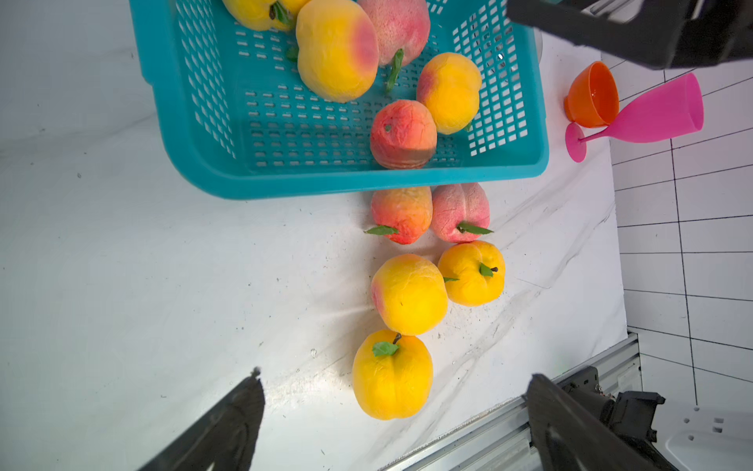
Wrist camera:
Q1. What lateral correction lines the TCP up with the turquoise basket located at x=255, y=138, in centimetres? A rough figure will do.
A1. left 12 cm

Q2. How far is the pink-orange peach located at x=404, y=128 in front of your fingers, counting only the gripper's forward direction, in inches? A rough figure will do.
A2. about 8 in

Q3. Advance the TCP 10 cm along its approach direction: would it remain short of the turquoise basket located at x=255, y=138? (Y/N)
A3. Y

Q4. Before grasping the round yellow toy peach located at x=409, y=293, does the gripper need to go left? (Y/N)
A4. N

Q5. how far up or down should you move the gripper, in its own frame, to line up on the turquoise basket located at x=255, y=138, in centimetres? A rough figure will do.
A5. up 5 cm

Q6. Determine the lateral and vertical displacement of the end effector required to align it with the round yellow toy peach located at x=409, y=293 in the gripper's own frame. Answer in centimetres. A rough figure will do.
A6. right 2 cm; down 7 cm

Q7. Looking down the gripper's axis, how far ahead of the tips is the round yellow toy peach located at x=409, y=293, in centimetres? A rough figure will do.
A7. about 13 cm

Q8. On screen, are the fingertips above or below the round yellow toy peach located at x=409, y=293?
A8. below

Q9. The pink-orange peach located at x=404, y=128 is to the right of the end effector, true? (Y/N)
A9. Y

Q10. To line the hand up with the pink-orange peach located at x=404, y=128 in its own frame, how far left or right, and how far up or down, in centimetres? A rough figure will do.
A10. right 2 cm; up 6 cm

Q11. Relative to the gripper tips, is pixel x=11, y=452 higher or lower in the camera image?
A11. lower

